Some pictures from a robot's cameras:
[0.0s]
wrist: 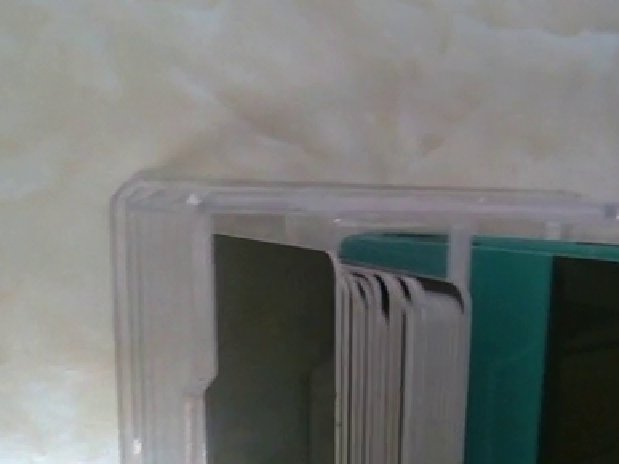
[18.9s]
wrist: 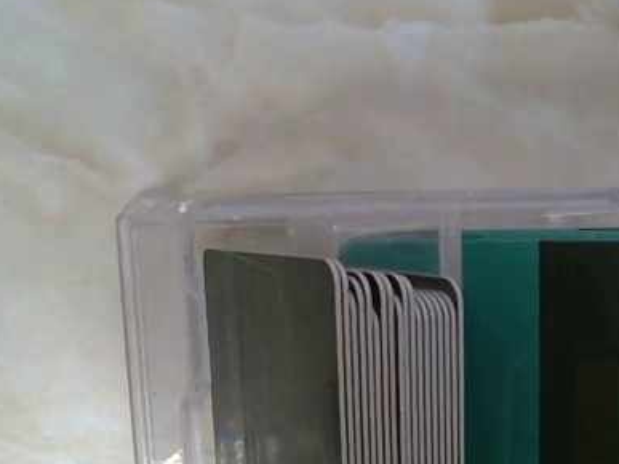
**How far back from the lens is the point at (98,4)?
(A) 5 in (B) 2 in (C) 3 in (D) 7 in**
(A)

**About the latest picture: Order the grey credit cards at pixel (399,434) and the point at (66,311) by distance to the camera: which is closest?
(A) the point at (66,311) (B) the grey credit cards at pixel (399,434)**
(B)

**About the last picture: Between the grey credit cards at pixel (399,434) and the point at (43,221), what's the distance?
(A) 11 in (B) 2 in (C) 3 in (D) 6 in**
(C)

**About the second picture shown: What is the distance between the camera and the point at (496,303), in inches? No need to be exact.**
3 in

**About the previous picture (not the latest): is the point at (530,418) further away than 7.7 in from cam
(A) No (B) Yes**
(A)

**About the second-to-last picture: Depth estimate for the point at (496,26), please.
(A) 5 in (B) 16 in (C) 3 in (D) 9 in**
(A)

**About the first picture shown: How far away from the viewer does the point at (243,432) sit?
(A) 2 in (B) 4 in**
(B)

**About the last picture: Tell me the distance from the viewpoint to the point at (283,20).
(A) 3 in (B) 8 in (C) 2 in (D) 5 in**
(D)

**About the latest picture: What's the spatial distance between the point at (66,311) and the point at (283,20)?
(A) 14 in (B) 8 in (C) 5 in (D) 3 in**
(D)

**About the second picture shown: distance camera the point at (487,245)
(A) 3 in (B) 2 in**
(A)

